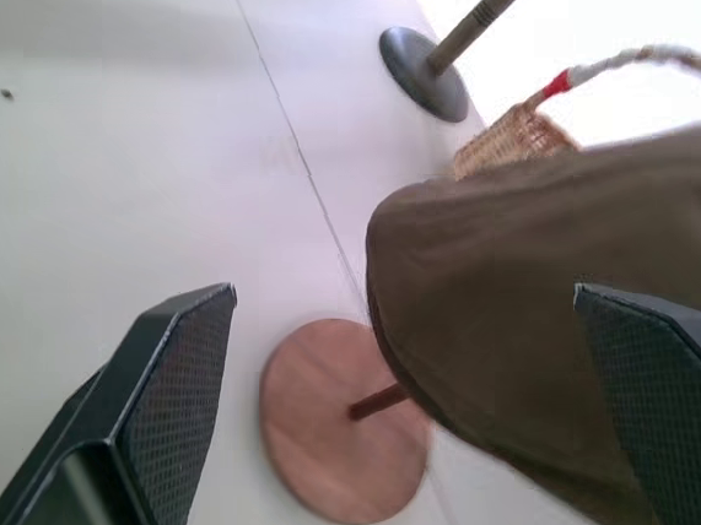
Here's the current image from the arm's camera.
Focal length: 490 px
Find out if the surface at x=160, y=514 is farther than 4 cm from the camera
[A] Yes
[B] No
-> A
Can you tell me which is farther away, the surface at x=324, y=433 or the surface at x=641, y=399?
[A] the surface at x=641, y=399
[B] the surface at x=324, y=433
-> B
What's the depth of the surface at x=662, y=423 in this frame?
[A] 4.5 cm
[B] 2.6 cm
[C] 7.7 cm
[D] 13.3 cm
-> C
